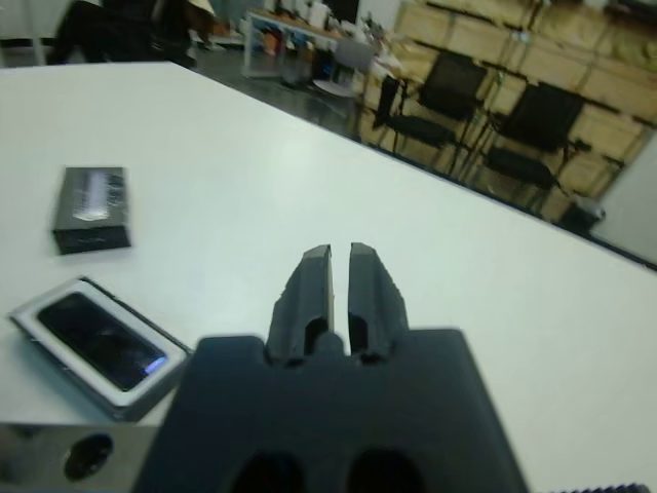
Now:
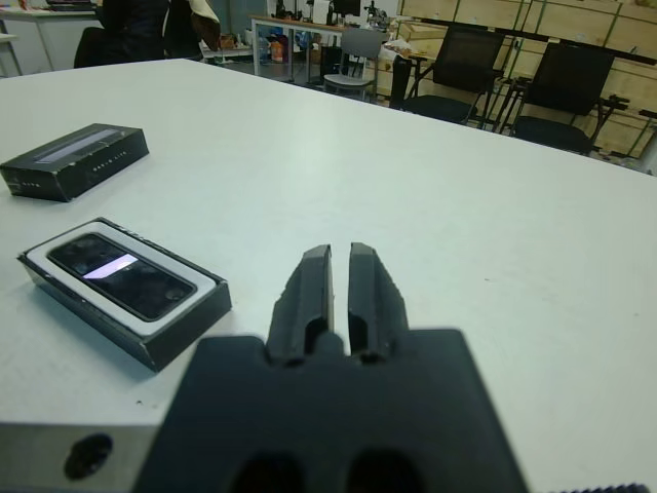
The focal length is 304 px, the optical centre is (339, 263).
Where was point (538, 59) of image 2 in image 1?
[516, 96]
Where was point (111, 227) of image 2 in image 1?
[93, 287]
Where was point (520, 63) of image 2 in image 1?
[500, 97]
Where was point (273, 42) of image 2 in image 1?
[267, 35]
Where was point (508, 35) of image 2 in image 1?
[492, 69]
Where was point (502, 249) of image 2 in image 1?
[436, 317]
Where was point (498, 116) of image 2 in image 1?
[474, 144]
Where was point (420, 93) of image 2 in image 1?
[405, 113]
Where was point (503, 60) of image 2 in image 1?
[485, 91]
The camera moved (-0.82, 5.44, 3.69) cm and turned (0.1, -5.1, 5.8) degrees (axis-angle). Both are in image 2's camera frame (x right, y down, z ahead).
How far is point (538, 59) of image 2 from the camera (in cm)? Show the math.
Same point in image 1: (516, 96)
Lens distortion: small
Corrected for the turn = (516, 96) rotated by (-0.1, 5.1, -5.8) degrees = (535, 68)
Parallax in y = 68 - 59 = 9 px, too small to triangulate
Depth by eye ≈ 211.0 cm
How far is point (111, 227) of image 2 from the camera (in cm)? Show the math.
Same point in image 1: (93, 287)
Lens distortion: small
Corrected for the turn = (93, 287) rotated by (-0.1, 5.1, -5.8) degrees = (138, 308)
Parallax in y = 308 - 227 = 81 px
Pixels from centre = 308 - 263 = 45 px
Depth = (focal length * move down - pixels from centre * move ahead) / parallax = (304 * 5.44 - 45 * 3.69) / 81 = (1653.76 - 166.05) / 81 = 1487.71 / 81 = 18.4 cm
